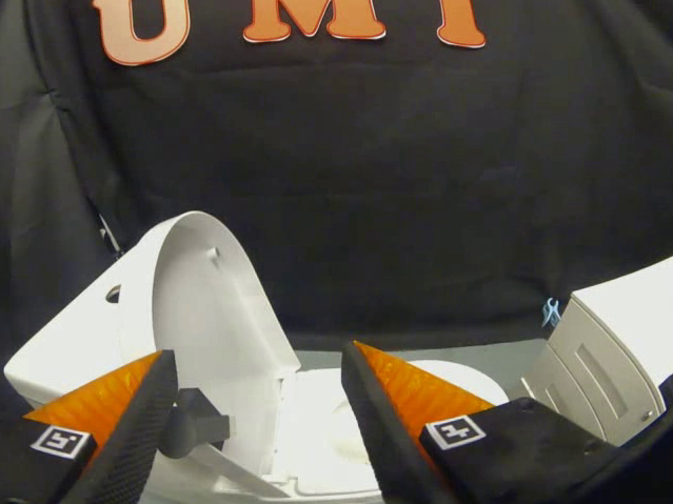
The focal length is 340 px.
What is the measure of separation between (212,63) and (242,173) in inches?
15.47

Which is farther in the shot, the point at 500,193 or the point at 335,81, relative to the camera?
the point at 500,193

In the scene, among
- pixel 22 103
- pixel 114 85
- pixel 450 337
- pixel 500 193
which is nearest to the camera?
pixel 22 103

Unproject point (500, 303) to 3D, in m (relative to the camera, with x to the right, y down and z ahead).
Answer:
(0.677, 0.250, 1.281)

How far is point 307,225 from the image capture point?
1.086 m

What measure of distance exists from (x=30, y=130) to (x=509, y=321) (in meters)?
1.928

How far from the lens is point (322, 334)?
4.472 feet

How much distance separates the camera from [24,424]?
0.058 m

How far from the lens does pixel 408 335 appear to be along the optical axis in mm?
1360

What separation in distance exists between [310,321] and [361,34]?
115.0cm

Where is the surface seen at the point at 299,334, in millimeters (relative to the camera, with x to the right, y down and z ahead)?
(-137, 383, 1362)

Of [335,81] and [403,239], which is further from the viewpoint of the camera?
[403,239]

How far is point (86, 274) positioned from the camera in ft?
3.044

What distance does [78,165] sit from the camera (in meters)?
0.855

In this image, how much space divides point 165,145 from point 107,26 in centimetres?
51.4

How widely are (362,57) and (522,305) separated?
121.3cm

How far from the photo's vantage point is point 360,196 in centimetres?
103.9

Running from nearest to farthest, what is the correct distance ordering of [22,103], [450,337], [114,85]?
1. [22,103]
2. [114,85]
3. [450,337]

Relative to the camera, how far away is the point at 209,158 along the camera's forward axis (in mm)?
954

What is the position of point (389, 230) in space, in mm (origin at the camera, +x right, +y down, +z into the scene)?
(172, -74, 1106)

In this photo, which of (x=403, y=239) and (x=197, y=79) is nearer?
(x=197, y=79)

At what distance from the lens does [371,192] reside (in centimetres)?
103.2

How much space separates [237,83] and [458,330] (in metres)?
1.313
